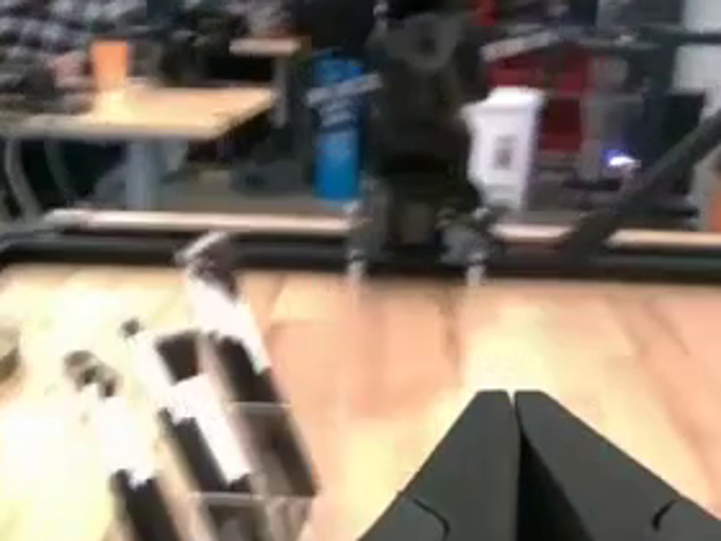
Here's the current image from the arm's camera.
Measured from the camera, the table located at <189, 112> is 2.098 m away.
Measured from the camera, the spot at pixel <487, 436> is 0.088 m away.
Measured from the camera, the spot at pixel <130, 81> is 2.370 m away.
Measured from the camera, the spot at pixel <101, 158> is 2.245 m away.
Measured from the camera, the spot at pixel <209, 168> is 2.861 m away.
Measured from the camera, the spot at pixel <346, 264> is 0.752 m away.
